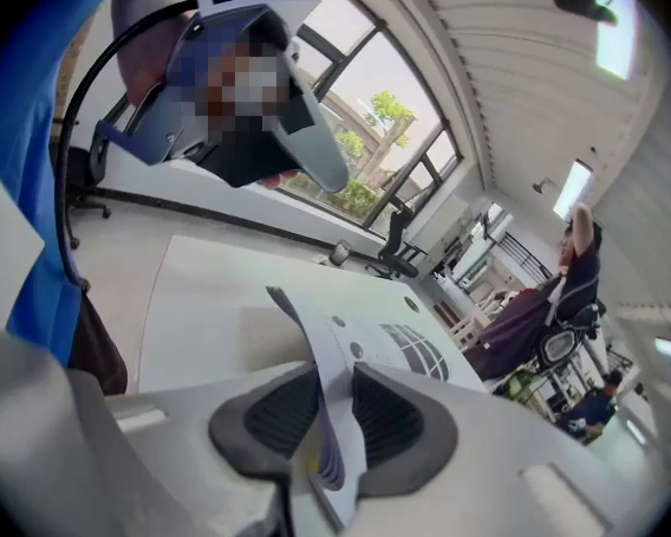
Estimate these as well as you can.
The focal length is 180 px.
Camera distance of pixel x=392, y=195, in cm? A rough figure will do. 263
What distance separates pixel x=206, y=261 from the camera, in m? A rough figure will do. 0.19
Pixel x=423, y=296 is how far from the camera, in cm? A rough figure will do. 338
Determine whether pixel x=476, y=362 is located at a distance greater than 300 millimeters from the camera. yes
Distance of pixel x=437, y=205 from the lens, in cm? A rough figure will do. 290
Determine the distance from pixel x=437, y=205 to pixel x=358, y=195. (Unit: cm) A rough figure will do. 156
